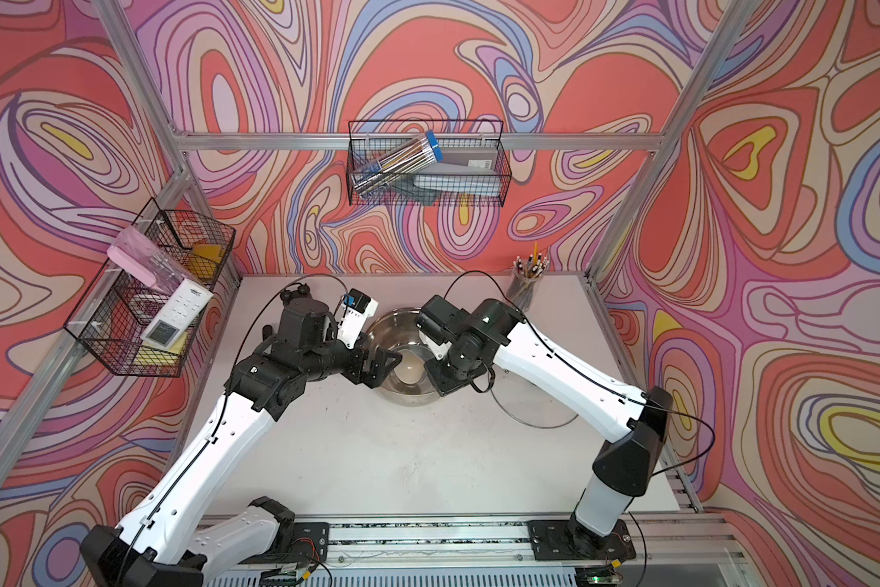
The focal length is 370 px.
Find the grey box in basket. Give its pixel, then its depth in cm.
(461, 170), 89.4 cm
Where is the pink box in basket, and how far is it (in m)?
(144, 258), 0.720 m
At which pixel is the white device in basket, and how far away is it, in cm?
(173, 321), 70.4 cm
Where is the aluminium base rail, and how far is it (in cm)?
(510, 557), 74.5 cm
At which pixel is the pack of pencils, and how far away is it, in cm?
(409, 158), 79.8 cm
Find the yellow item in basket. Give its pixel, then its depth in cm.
(204, 259), 78.9 cm
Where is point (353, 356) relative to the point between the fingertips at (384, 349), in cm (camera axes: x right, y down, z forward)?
-4.7, 0.1, -9.3
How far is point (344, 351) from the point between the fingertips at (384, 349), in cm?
11.5
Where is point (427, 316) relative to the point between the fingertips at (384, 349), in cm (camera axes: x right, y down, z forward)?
7.3, -6.4, -10.3
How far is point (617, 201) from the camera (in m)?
1.071
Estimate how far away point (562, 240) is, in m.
1.179
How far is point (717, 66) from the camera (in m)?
0.776
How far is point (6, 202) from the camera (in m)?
0.536
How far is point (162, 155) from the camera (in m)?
0.894
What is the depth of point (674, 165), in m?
0.908
